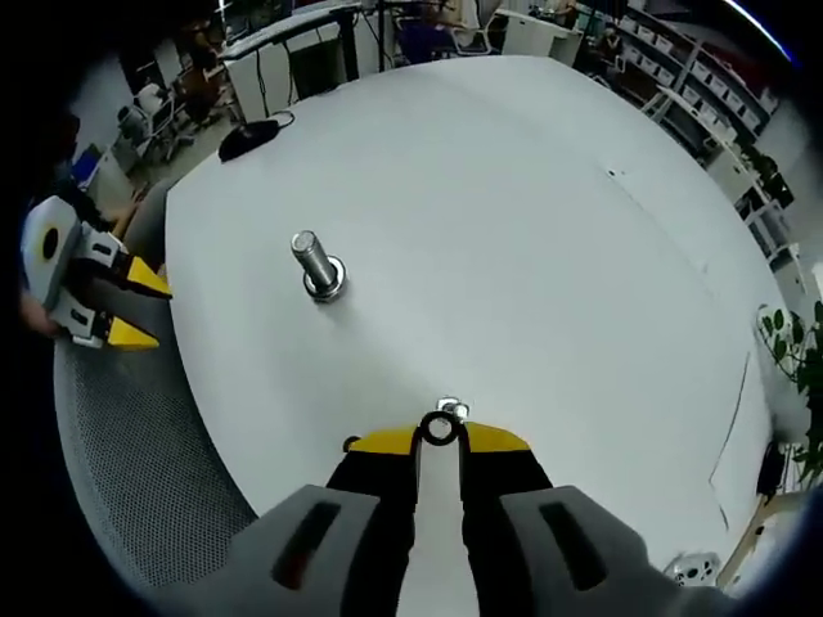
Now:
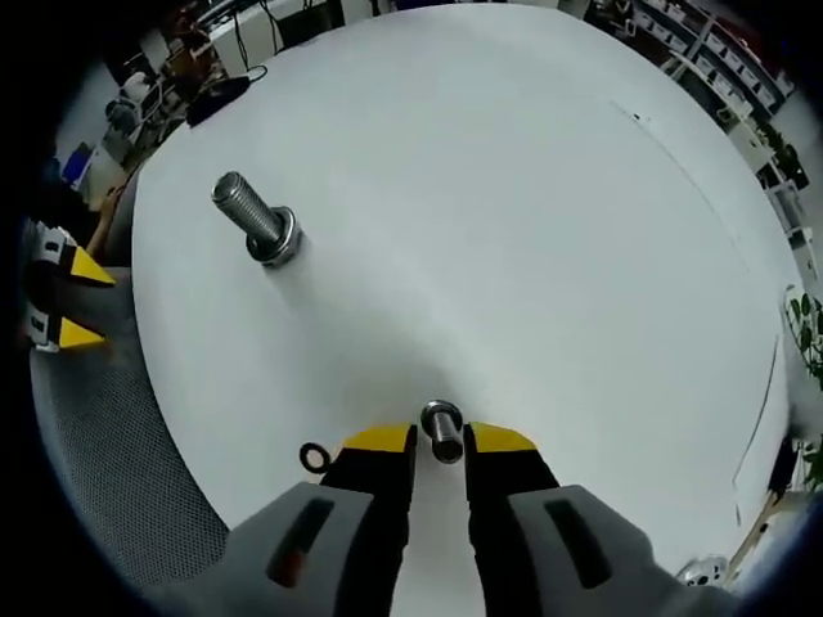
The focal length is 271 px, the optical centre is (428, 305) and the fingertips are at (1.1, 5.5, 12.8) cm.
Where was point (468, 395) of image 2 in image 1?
[471, 399]
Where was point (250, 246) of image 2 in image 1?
[306, 284]
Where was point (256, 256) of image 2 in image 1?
[311, 293]
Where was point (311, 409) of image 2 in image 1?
[349, 417]
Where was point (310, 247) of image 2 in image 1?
[354, 289]
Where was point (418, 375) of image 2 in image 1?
[433, 391]
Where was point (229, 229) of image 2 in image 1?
[278, 263]
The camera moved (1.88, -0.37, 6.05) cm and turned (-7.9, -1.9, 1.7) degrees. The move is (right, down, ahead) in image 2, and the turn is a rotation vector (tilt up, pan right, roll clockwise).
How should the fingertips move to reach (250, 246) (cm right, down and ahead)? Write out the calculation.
Match in image 1: (306, 284)
Lens distortion: too large to triangulate
Depth ~ 14.0 cm
Right of the camera ~ -11.2 cm
Down from the camera ~ -3.7 cm
From the fingertips = (right, down, depth) - fingertips = (-11.2, -3.7, 14.0) - (1.1, 5.5, 12.8) = (-12.3, -9.2, 1.2) cm
Between the fingers? no
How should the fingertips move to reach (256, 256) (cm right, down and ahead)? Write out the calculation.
Match in image 1: (311, 293)
Lens distortion: too large to triangulate
Depth ~ 14.0 cm
Right of the camera ~ -10.6 cm
Down from the camera ~ -3.0 cm
From the fingertips = (right, down, depth) - fingertips = (-10.6, -3.0, 14.0) - (1.1, 5.5, 12.8) = (-11.7, -8.5, 1.2) cm
Between the fingers? no
